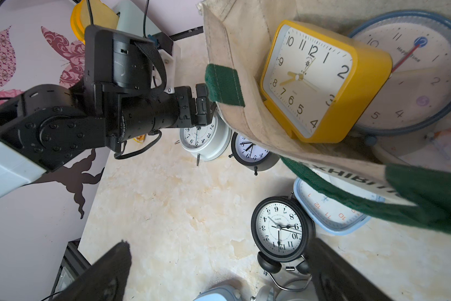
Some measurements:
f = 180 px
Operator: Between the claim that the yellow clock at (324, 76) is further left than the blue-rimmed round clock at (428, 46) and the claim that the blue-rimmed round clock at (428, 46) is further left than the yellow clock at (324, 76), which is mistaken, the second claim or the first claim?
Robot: The second claim
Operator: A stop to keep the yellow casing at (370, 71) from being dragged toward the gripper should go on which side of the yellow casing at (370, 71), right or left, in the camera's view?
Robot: Left
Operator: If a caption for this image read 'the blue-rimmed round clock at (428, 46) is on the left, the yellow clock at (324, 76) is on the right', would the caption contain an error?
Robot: Yes
